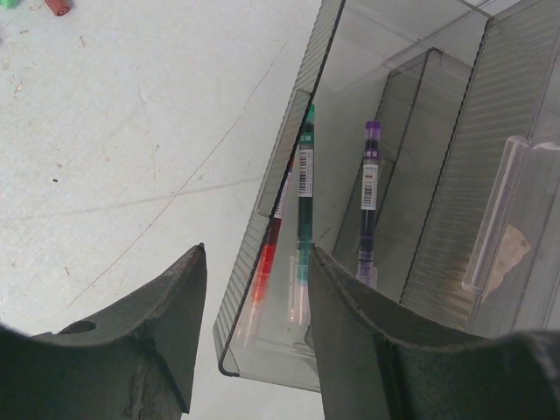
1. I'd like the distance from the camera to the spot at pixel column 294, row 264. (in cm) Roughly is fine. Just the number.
31
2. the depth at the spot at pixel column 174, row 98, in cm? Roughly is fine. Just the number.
28
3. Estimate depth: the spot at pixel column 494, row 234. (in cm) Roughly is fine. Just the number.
17
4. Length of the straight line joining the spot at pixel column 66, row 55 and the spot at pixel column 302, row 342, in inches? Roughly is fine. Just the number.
11
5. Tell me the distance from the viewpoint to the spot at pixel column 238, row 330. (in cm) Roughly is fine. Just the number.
22
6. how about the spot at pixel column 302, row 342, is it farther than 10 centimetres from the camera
yes
